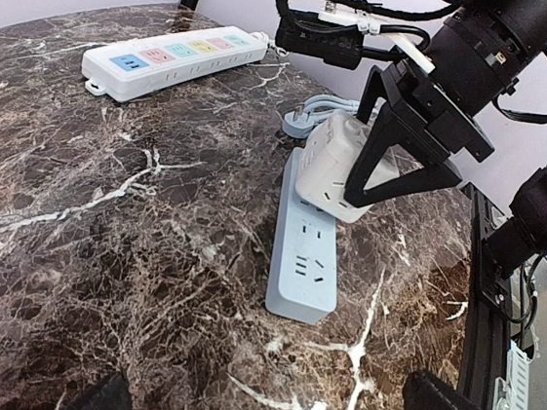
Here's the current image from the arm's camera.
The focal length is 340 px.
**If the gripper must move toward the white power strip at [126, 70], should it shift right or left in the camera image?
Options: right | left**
left

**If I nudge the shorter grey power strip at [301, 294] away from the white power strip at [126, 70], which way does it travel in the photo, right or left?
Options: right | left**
right

